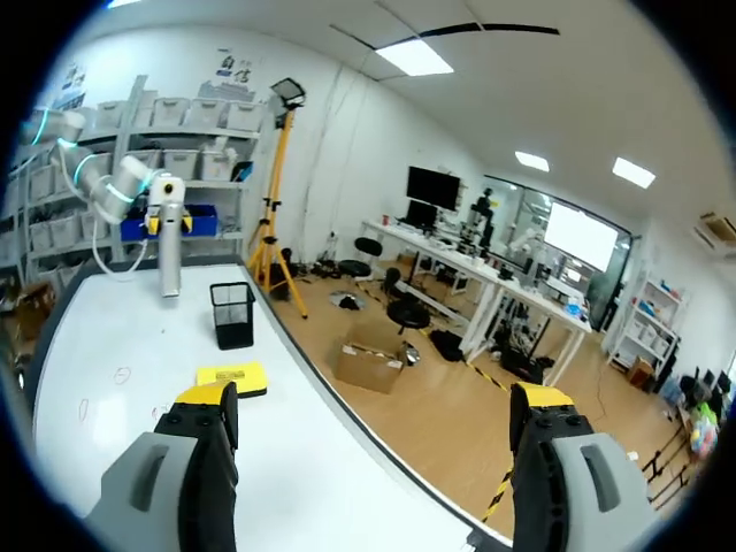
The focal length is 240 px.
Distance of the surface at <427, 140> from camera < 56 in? no
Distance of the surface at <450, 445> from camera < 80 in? yes
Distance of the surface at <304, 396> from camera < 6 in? no
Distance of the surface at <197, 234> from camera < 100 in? yes
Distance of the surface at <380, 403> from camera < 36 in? no
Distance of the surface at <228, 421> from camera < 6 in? yes
